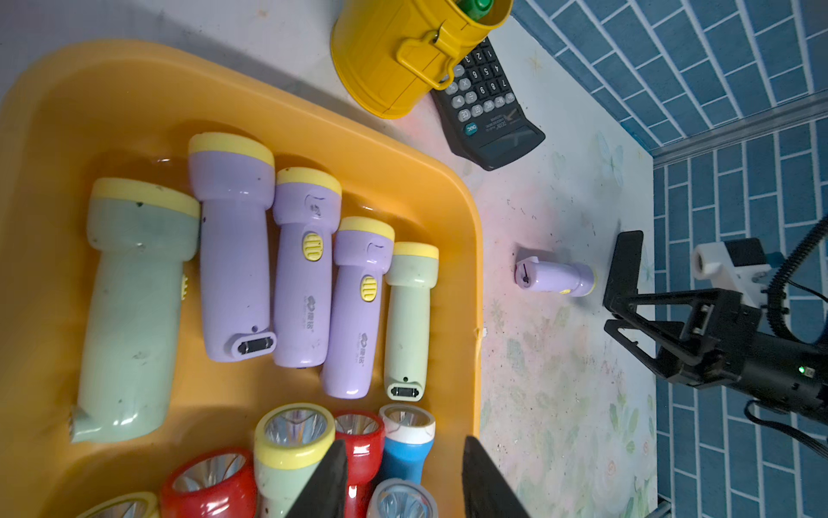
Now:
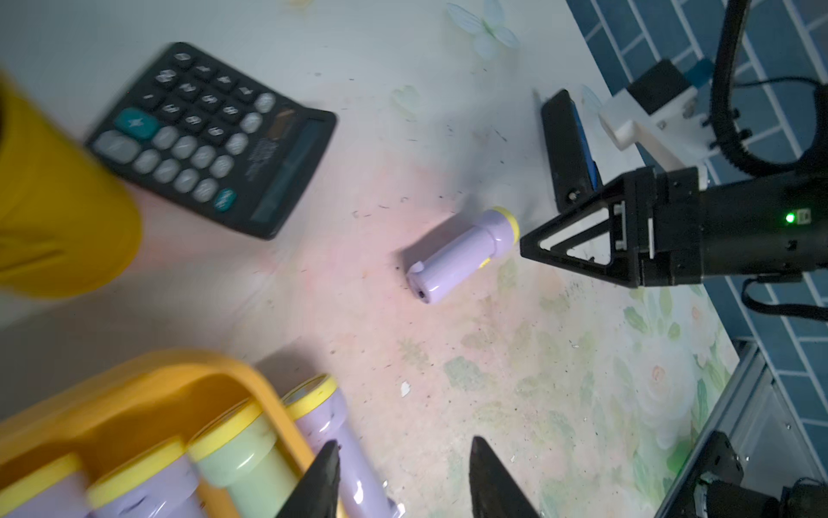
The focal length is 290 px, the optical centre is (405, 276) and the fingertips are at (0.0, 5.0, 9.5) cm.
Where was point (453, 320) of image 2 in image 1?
[525, 315]
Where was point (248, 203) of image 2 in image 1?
[480, 140]
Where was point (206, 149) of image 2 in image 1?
[473, 94]
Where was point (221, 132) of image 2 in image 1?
[484, 92]
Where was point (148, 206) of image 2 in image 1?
[420, 98]
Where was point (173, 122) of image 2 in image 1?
[465, 66]
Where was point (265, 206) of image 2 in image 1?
[489, 149]
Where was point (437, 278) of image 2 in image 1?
[542, 275]
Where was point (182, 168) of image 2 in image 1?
[459, 93]
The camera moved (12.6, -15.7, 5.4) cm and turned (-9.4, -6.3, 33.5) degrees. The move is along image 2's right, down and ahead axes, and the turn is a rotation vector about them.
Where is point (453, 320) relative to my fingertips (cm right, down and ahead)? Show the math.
In image 1: (525, 315)
Lens distortion: small
Corrected for the turn = (525, 315) rotated by (9.4, 6.3, -33.5) degrees = (552, 184)
Shift in y = 184 - 320 = -136 px
Pixels from centre = 184 - 276 = -92 px
Depth = (focal length * move down - pixels from centre * move ahead) / shift = (290 * (-15.7) - (-92) * 5.4) / (-136) = (-4553 - (-496.8)) / (-136) = -4056.2 / (-136) = 29.8 cm
Right of the camera: about 4.9 cm
Down from the camera: about 4.2 cm
From the fingertips = (right, down, depth) - fingertips = (4.9, 4.2, 29.8) - (0.0, 5.0, 9.5) = (4.9, -0.8, 20.3) cm
Between the fingers? no
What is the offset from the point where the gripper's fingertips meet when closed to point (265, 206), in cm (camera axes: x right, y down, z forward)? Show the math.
In image 1: (489, 149)
Lens distortion: small
Corrected for the turn = (489, 149) rotated by (9.4, 6.3, -33.5) degrees = (422, 46)
Shift in y = 46 - 206 = -160 px
Pixels from centre = 46 - 276 = -230 px
Depth = (focal length * move down - pixels from centre * move ahead) / shift = (290 * (-15.7) - (-230) * 5.4) / (-160) = (-4553 - (-1242)) / (-160) = -3311 / (-160) = 20.7 cm
Right of the camera: about -10.0 cm
Down from the camera: about -4.7 cm
From the fingertips = (right, down, depth) - fingertips = (-10.0, -4.7, 20.7) - (0.0, 5.0, 9.5) = (-10.0, -9.7, 11.2) cm
Between the fingers? no
